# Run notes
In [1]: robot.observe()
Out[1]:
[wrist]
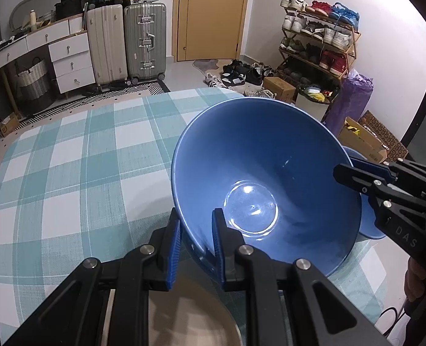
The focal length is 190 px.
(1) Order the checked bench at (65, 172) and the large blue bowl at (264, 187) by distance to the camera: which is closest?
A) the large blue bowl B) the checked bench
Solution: A)
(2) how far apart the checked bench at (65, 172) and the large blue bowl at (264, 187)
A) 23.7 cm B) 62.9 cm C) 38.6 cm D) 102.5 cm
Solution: C)
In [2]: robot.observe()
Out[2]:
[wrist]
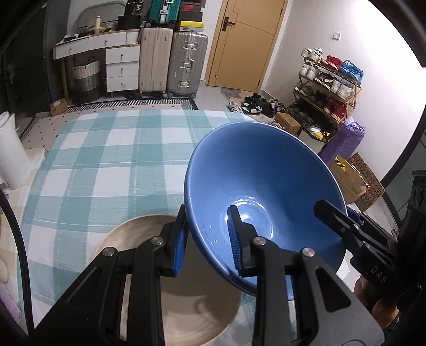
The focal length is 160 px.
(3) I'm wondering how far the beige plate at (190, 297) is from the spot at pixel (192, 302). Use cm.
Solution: 0.8 cm
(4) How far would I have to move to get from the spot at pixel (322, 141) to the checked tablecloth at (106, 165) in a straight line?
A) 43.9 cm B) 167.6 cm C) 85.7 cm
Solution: B)
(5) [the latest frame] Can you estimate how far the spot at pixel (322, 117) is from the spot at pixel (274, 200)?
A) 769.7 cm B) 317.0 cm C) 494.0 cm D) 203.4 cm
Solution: D)
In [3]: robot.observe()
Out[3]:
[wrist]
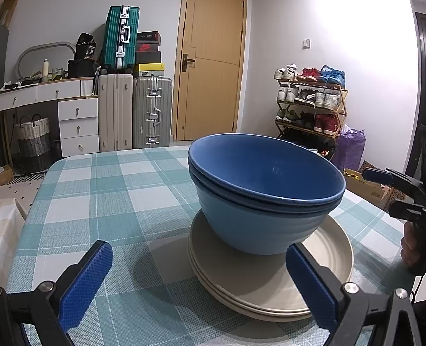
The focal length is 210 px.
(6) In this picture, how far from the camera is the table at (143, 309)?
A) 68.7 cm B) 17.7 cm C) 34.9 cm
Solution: B)
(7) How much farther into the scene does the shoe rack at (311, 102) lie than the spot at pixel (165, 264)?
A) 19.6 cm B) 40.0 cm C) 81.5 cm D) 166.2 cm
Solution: D)
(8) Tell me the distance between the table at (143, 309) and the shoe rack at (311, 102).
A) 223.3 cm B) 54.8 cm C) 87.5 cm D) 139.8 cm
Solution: A)
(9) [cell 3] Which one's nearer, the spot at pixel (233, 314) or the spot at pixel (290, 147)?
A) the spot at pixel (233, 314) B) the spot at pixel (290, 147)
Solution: A)
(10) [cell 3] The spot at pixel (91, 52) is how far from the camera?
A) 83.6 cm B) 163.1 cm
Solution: B)
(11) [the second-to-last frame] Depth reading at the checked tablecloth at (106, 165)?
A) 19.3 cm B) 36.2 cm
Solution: B)
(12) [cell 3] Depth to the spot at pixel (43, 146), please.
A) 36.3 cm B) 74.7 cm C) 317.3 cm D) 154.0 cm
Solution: D)
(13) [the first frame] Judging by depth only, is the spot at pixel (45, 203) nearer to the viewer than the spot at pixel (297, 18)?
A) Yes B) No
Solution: A)
